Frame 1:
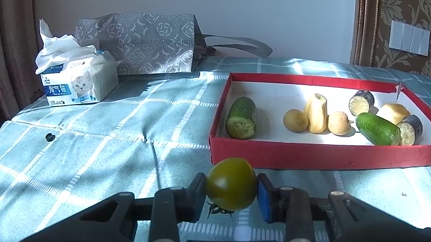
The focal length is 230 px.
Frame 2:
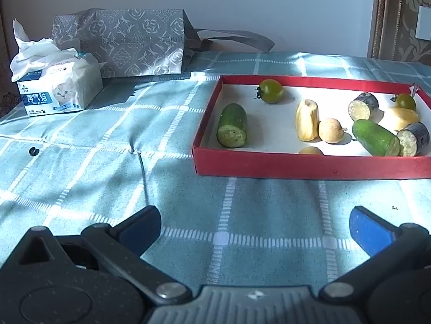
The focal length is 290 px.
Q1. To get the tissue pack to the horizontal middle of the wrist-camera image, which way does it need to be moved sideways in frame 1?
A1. right

